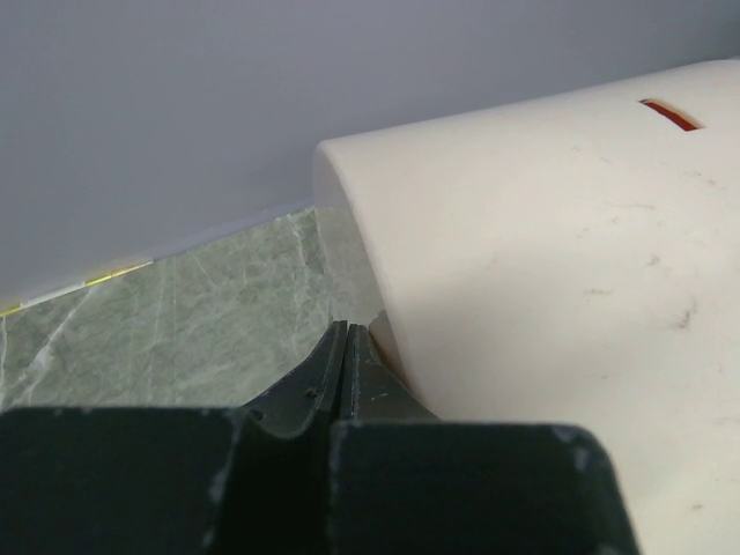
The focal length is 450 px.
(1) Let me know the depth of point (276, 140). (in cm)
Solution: Roughly 31.2 cm.
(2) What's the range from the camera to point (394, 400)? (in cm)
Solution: That's 8.5 cm.
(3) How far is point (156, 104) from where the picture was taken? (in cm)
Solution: It's 24.6 cm away.
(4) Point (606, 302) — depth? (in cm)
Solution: I'd estimate 10.7 cm.
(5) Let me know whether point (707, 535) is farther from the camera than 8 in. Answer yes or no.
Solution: no
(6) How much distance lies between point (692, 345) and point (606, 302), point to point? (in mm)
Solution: Looks like 21 mm.
